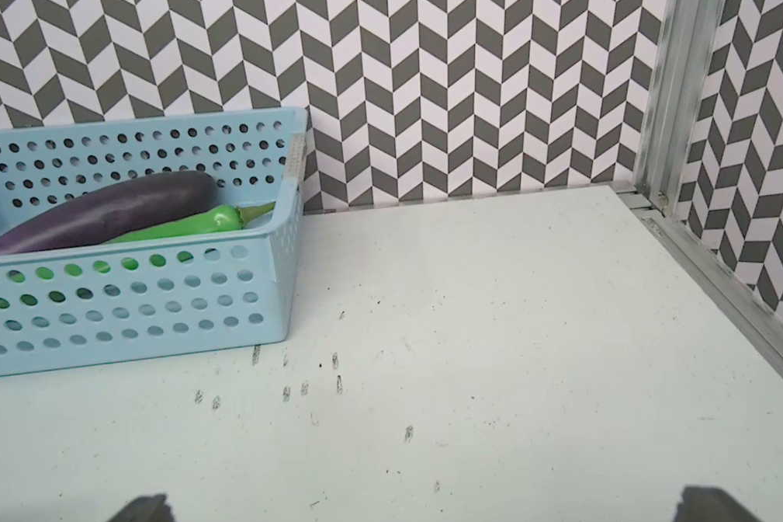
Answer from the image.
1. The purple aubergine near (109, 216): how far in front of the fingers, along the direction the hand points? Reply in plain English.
11.7 inches from the fingertips.
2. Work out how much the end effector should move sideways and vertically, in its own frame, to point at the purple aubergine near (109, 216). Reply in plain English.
Go 8.9 inches to the left and 3.9 inches down.
